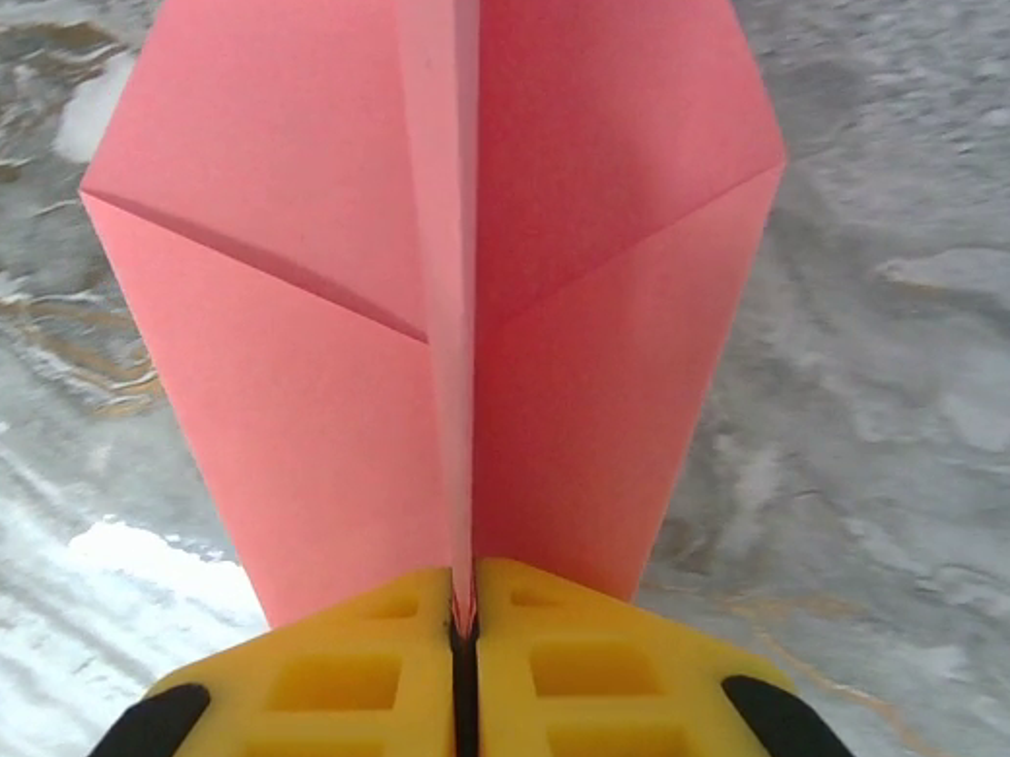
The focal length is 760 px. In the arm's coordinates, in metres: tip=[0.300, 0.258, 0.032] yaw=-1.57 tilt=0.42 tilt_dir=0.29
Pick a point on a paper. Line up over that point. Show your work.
Paper: at (428, 187)
Where the gripper would land: (478, 549)
Gap right in the image ≈ -0.003 m
Gap up in the image ≈ 0.050 m
Image right, in the arm's axes = (cos(yaw), sin(yaw)) = (cos(-1.57), sin(-1.57)) = (0.001, -1.000)
Image up, in the arm's axes = (-sin(yaw), cos(yaw)) = (1.000, 0.001)
Move = gap right × image right + gap up × image up = -0.003 × (0.001, -1.000) + 0.050 × (1.000, 0.001) = (0.050, 0.003) m
Goal = tip + move = (0.300, 0.258) + (0.050, 0.003) = (0.350, 0.261) m
Distance to move = √(0.050² + 0.003²) = 0.050 m
Lined up before the move (within 0.02 m)? 0.050 ≥ 0.02, so no
